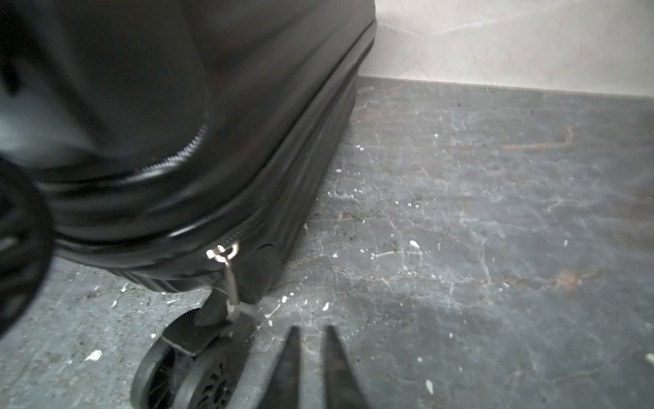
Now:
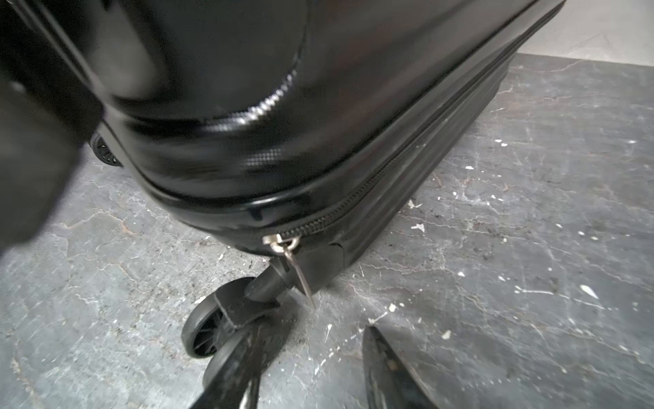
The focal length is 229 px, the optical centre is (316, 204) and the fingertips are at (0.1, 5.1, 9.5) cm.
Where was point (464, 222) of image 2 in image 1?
[335, 214]
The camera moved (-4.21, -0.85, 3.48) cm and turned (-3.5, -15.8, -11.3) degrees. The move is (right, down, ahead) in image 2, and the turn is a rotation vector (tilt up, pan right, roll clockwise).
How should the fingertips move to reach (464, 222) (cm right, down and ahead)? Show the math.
Same point in image 1: (335, 214)
Lens distortion: small
With the camera's turn undone = (335, 214) rotated by (3.5, 15.8, 11.3) degrees = (400, 210)
Disparity in x = 400 - 464 = -64 px
Pixels from centre = 400 - 316 = 84 px
Depth = (focal length × move right - pixels from centre × move ahead) / disparity = (229 × (-4.21) - 84 × 3.48) / (-64) = (-964.09 - 292.32) / (-64) = -1256.41 / (-64) = 19.6 cm
Right of the camera ≈ 12.7 cm
Down from the camera ≈ 1.4 cm
Offset = (right, down, depth) - fingertips = (12.7, 1.4, 19.6) - (0.1, 5.1, 9.5) = (12.6, -3.7, 10.1) cm
Between the fingers? no
